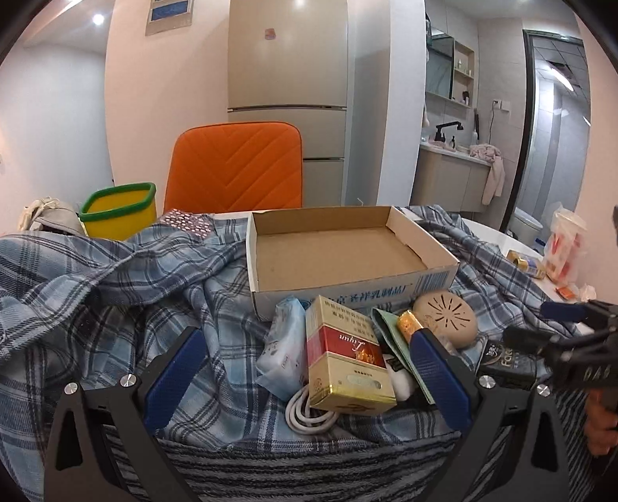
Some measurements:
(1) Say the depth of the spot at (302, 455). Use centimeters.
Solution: 9.8
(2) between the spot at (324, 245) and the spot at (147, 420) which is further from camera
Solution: spot at (324, 245)
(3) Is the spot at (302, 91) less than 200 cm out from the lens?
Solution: yep
